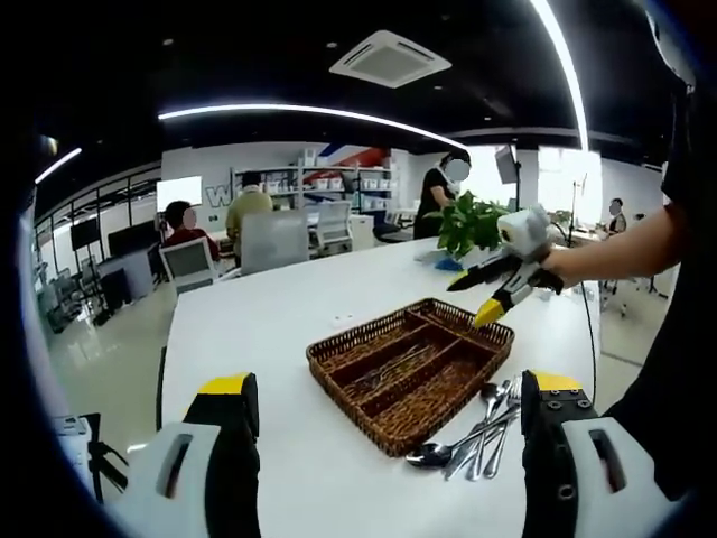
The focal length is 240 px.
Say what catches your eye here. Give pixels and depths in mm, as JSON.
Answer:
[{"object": "white table", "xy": [258, 336], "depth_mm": 504}, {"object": "brown wicker basket", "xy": [332, 345], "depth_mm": 439}, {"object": "potted plant", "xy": [471, 224], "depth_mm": 811}, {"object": "fork", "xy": [384, 372], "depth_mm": 401}]

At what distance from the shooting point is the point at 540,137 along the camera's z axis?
3.69 metres

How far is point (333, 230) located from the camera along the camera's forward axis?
2.99m

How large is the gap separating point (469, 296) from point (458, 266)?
0.27 metres

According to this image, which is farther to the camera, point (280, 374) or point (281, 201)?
point (281, 201)

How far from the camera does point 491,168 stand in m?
4.84

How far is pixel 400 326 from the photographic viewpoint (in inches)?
21.45

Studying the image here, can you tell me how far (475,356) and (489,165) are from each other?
19.120 feet

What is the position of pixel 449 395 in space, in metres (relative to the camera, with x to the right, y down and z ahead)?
(0.115, 0.201, 0.341)

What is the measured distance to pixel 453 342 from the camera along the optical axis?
1.458ft

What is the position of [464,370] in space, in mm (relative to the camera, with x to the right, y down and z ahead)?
(158, 182, 397)

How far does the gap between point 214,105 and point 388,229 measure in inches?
134.00

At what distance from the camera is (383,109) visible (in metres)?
3.59

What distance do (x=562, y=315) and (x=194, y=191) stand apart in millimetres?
3330

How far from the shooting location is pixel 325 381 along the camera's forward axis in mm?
342

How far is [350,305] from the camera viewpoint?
2.230 feet

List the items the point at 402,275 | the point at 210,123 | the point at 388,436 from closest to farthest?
the point at 388,436 → the point at 402,275 → the point at 210,123

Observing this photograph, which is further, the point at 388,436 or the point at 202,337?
the point at 202,337
